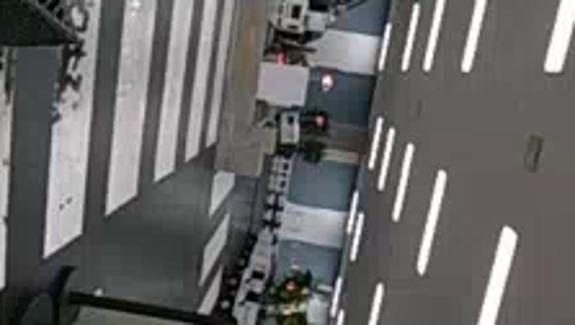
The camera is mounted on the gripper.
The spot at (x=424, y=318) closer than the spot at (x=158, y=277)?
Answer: No
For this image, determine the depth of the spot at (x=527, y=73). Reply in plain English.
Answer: Estimated at 4.45 m.
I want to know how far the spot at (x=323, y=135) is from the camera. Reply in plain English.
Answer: Around 14.89 m.
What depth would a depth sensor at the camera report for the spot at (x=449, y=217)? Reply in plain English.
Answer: The spot at (x=449, y=217) sits about 5.86 m away.
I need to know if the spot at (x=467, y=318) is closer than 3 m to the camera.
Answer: No
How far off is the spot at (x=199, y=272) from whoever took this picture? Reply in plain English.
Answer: Looks like 6.99 m.
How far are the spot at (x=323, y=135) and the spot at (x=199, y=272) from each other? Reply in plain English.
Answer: The distance is about 8.43 m.
